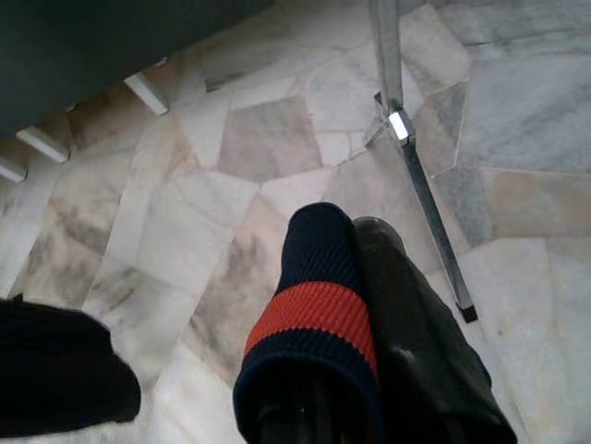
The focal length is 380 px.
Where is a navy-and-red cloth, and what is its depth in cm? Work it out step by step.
Position in the image: (315, 321)
Opposite edges: (250, 334), (368, 320)
Size in pixels = √((368 - 250)² + (334 - 320)²) = 119 px
Physical size ≈ 1.9 cm
Distance from the camera = focal length × physical size / size in pixels = 380 × 1.9 / 119 = 6.1 cm
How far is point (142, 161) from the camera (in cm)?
110.4
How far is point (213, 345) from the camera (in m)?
0.792
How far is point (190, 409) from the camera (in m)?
0.755
